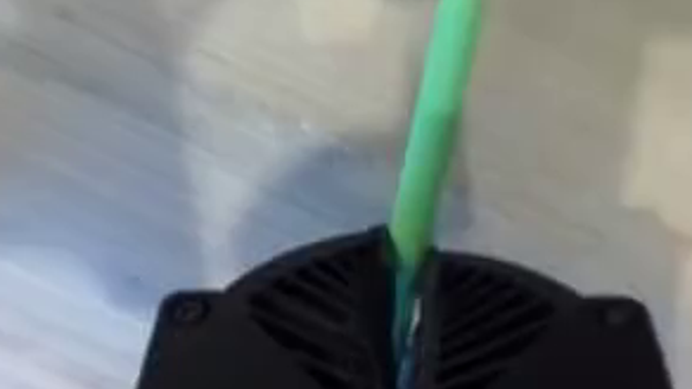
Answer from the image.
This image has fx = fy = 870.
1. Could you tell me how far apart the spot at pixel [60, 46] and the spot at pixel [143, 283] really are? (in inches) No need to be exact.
3
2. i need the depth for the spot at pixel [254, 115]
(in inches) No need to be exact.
9
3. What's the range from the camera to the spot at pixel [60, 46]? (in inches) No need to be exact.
9
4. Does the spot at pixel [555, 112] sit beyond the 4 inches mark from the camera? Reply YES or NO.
YES.
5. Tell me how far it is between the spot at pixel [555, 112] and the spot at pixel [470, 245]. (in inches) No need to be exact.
2
